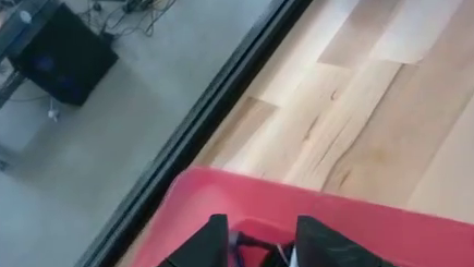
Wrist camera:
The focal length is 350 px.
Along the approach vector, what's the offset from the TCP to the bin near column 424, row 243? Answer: about 2.4 in
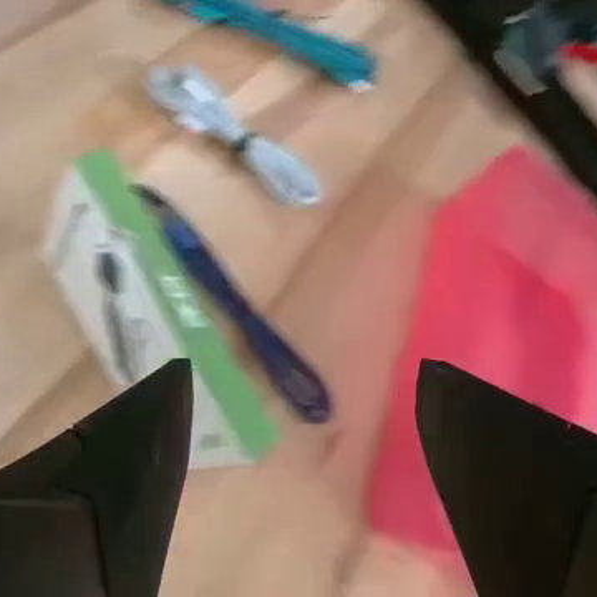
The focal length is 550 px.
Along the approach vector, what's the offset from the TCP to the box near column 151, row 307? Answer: about 2.8 in
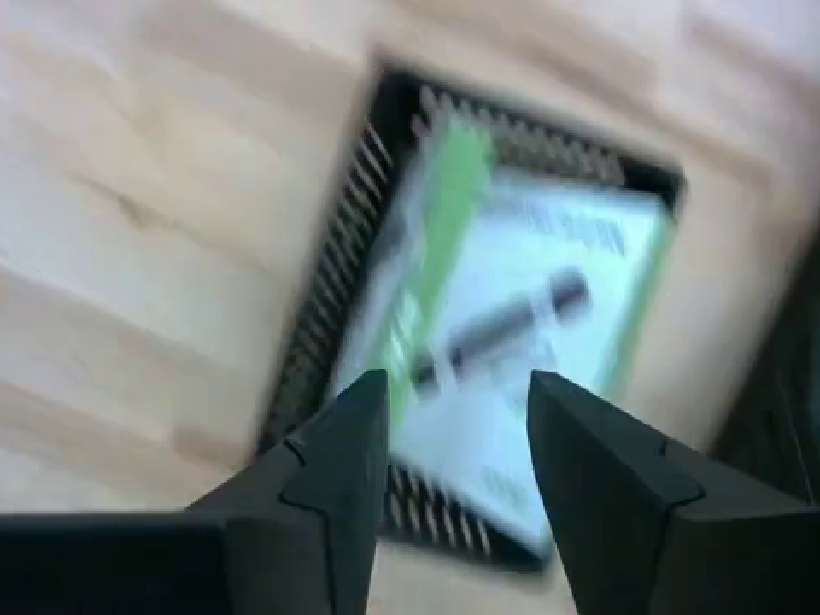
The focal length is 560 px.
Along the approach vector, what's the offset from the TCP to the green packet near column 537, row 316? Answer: about 2.9 in
